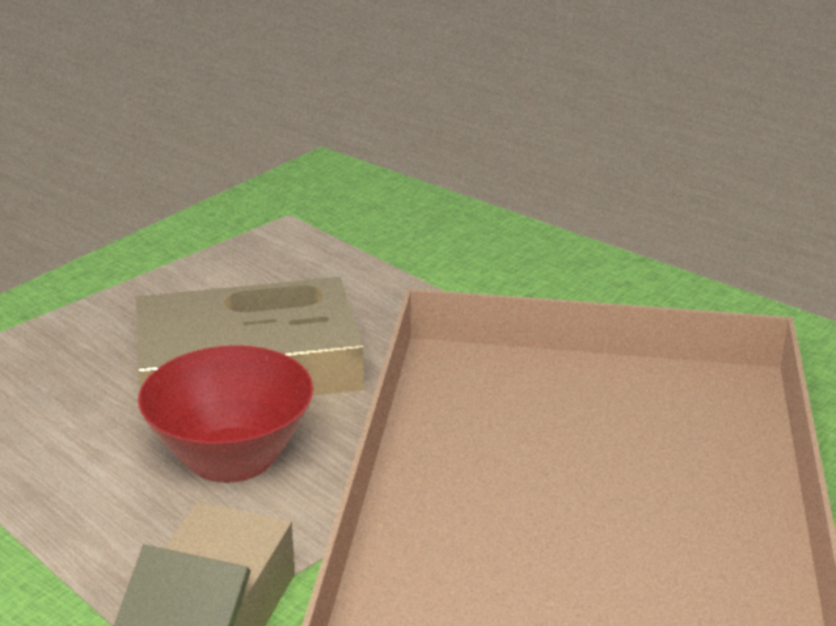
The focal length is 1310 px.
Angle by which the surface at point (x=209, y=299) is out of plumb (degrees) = 90°
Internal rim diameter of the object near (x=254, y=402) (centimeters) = 11.4 cm
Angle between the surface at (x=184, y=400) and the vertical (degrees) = 29°
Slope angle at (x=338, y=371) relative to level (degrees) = 90°
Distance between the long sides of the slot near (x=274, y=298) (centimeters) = 3.4 cm
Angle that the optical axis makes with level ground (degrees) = 31°
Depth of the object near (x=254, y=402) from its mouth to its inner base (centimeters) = 5.1 cm
